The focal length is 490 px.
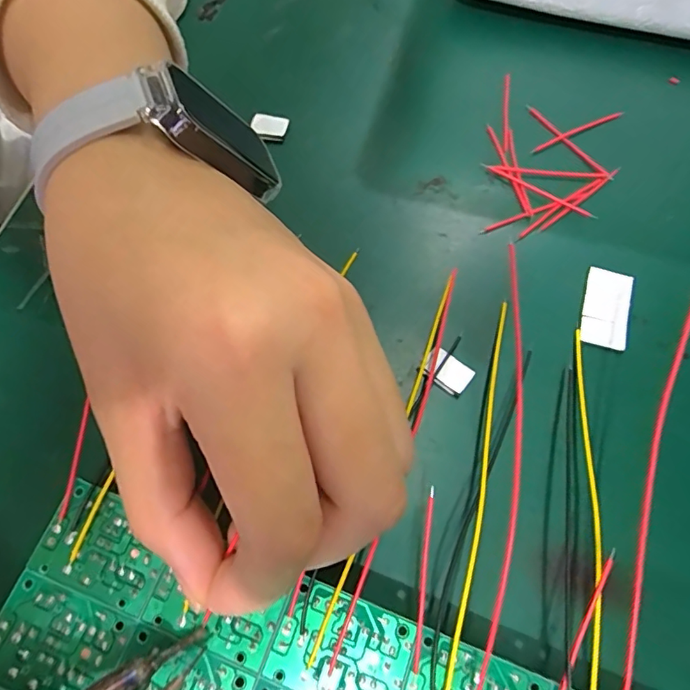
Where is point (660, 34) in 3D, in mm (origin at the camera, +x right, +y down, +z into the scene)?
(141, -139, 218)

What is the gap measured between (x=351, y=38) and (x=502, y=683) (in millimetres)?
254

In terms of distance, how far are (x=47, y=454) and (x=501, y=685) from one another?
149 millimetres

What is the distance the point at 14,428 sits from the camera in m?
0.16

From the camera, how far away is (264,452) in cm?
9.2

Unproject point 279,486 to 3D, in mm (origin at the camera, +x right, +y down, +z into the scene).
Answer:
(-12, 27, 93)

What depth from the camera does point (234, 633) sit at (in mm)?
128

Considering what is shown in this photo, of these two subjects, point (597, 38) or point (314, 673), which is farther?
point (597, 38)

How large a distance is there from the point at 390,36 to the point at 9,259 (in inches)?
7.46

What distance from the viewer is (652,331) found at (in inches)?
6.71

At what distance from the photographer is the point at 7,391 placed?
168 millimetres

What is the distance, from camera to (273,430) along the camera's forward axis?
93mm

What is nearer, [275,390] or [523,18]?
[275,390]

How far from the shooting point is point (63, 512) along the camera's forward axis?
0.14 m

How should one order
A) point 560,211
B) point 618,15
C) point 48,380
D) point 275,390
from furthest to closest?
1. point 618,15
2. point 560,211
3. point 48,380
4. point 275,390

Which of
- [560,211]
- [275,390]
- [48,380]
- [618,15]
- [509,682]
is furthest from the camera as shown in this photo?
[618,15]

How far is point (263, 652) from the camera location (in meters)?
0.13

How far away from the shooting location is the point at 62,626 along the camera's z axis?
12.9 cm

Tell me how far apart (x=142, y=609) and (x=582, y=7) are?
0.28m

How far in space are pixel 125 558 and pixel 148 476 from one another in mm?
37

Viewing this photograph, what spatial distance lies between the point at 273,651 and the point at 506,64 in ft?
0.81

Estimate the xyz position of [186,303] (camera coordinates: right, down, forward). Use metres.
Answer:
(-0.030, -0.008, 0.092)
